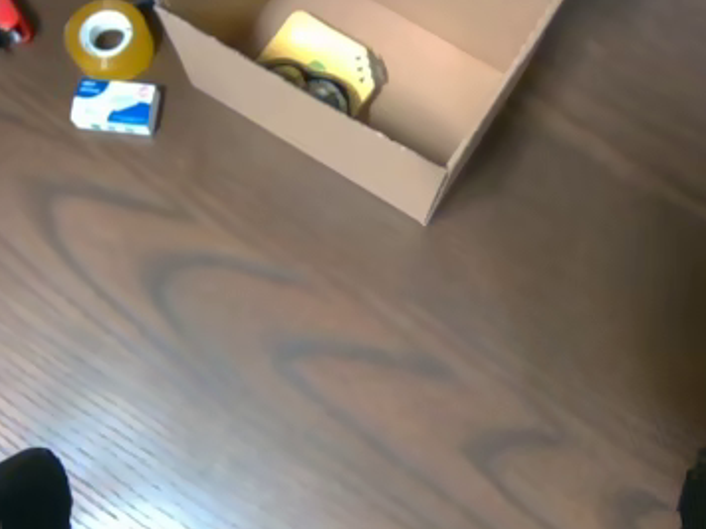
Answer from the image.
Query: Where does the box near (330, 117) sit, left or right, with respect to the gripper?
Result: Left!
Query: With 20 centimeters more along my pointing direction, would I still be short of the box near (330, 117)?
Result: Yes
